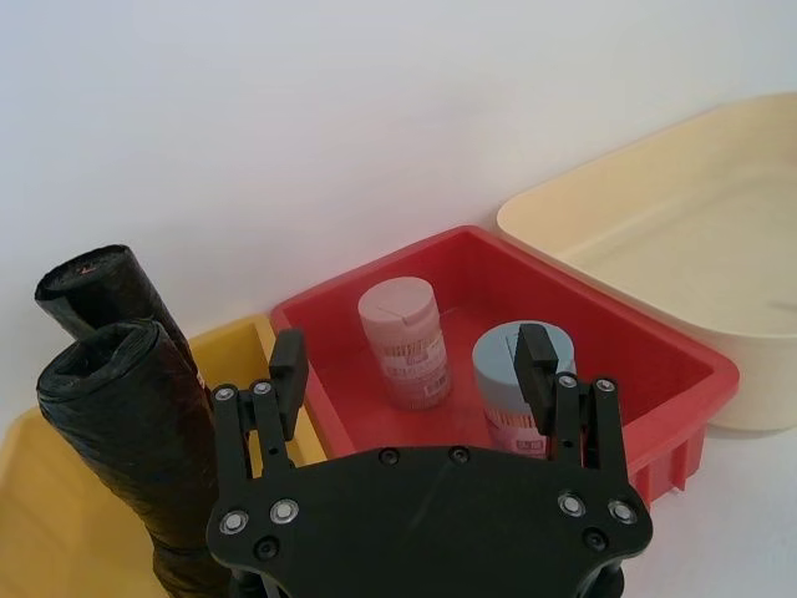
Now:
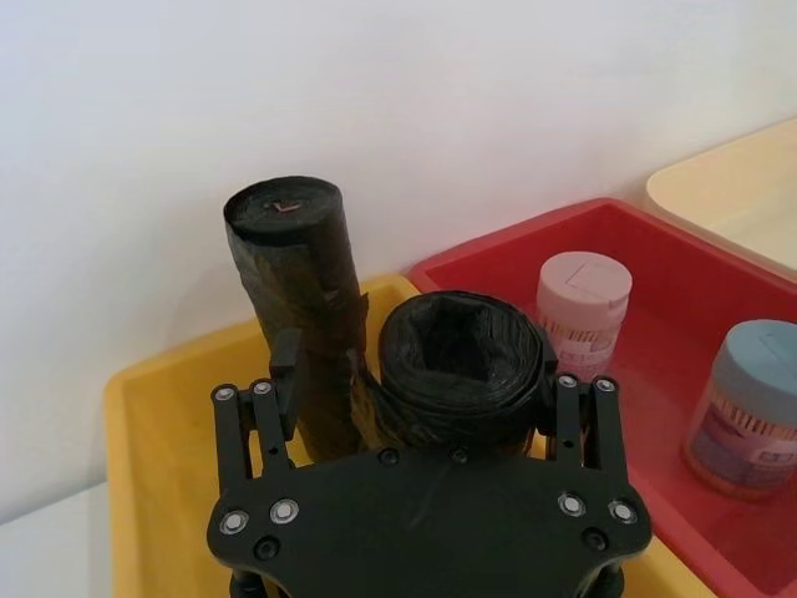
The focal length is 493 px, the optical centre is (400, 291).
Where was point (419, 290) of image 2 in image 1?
[272, 329]
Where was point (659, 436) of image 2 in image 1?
[486, 439]
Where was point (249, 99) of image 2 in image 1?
[108, 187]
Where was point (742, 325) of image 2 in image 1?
[498, 327]
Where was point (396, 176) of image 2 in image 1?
[257, 231]
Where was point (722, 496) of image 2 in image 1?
hidden
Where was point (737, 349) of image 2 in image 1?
[481, 348]
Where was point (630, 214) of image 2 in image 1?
[479, 238]
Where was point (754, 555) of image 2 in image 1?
hidden
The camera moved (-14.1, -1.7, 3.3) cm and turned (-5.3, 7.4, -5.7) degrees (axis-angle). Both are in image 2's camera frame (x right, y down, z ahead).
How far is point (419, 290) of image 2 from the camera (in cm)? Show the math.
Same point in image 1: (272, 329)
Lens distortion: small
Without the rotation = (272, 329) rotated by (5.3, -7.4, 5.7) degrees = (201, 267)
Disparity in x = 201 - 419 = -218 px
Pixels from centre = 201 - 400 = -199 px
Depth = (focal length · move right - pixels from centre · move ahead) / disparity = (493 · (-14.1) - (-199) · 3.3) / (-218) = (-6951.3 - (-656.7)) / (-218) = -6294.6 / (-218) = 28.9 cm
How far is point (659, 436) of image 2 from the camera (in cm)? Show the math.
Same point in image 1: (486, 439)
Lens distortion: small
Without the rotation = (486, 439) rotated by (5.3, -7.4, 5.7) degrees = (408, 393)
Disparity in x = 408 - 659 = -251 px
Pixels from centre = 408 - 400 = 8 px
Depth = (focal length · move right - pixels from centre · move ahead) / disparity = (493 · (-14.1) - 8 · 3.3) / (-251) = (-6951.3 - 26.4) / (-251) = -6977.7 / (-251) = 27.8 cm
